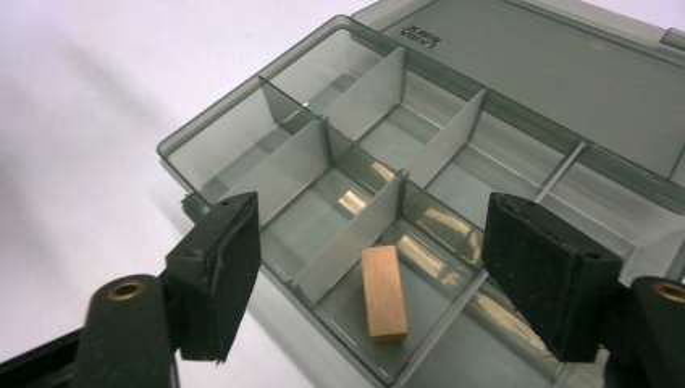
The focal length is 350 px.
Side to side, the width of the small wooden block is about 0.015 m.
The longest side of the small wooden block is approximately 0.037 m.
